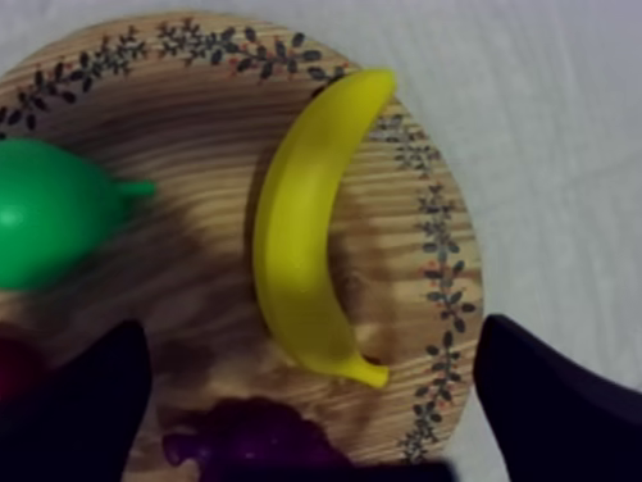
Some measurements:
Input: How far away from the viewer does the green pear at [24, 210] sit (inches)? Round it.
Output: Approximately 7 in.
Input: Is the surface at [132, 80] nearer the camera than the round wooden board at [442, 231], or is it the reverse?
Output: Closer: the surface at [132, 80]
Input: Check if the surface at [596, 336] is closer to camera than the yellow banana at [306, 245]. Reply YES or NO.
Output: NO
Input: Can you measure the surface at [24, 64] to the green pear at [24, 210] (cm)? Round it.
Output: Best guess: 10 cm.
